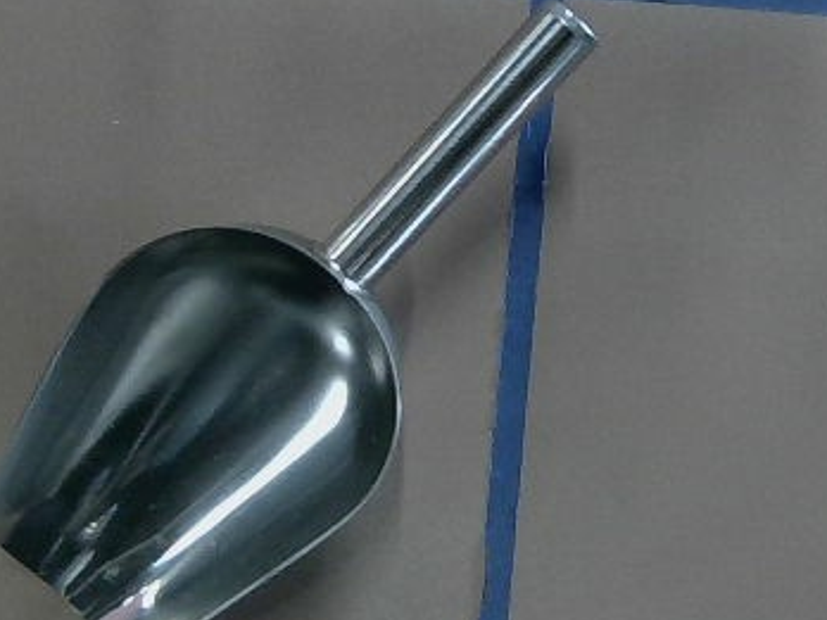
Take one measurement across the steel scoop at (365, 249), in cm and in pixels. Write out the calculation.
Actual size ≈ 23.4 cm
Edge pixels: (53, 586), (580, 18)
Apparent size = sqrt((580 - 53)^2 + (586 - 18)^2) = 775 px
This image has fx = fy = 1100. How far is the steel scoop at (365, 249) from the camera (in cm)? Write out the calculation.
Depth = focal length * actual size / apparent size = 1100 * 23.4 / 775 = 33.2 cm
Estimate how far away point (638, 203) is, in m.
0.346
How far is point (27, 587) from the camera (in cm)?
35.5
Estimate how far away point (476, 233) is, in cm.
34.7
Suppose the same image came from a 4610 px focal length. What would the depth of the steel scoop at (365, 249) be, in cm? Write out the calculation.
Depth = focal length * actual size / apparent size = 4610 * 23.4 / 775 = 139.2 cm
